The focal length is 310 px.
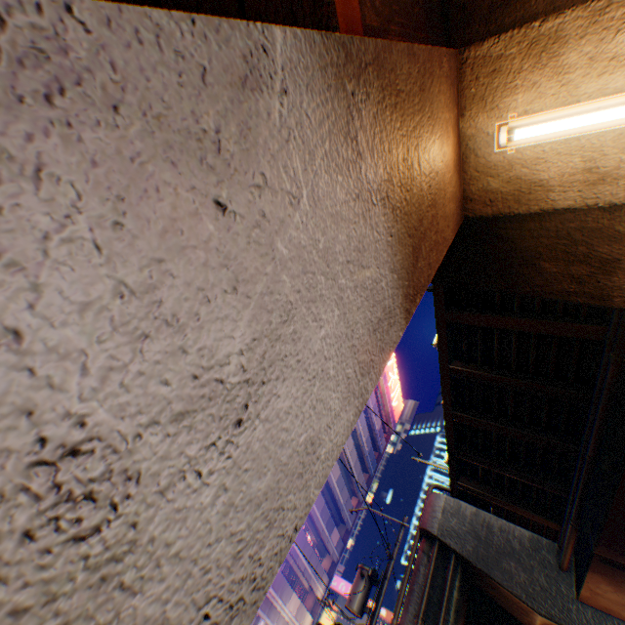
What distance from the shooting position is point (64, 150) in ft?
1.68

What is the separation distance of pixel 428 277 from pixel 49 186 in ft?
7.64

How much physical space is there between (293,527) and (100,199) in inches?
46.0

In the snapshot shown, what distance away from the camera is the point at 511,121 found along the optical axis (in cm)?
279

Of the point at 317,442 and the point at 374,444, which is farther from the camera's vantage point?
the point at 374,444

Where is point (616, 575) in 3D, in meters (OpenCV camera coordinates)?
(7.08, 6.13, 7.28)

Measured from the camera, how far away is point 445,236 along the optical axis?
9.27 ft

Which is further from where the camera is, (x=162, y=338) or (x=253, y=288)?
(x=253, y=288)

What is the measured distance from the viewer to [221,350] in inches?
31.6

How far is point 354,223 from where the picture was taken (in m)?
1.36

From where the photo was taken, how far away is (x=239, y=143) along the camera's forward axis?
809 millimetres

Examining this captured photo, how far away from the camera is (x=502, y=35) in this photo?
2.55 meters

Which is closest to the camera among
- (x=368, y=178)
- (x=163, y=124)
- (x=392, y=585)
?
(x=163, y=124)

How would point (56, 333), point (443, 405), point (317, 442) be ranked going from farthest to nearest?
point (443, 405) → point (317, 442) → point (56, 333)

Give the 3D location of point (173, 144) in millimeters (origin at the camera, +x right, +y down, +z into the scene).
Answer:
(-295, -357, 662)

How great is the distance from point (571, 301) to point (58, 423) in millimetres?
5108

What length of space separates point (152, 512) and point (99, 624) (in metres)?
0.20

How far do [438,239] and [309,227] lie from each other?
6.24 feet

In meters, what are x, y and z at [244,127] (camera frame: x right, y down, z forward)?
(-0.18, -0.48, 0.82)

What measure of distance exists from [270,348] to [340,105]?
3.17 ft

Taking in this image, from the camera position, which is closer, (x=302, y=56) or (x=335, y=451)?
(x=302, y=56)

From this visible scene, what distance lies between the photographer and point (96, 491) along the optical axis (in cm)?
58

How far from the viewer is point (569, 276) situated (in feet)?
12.7
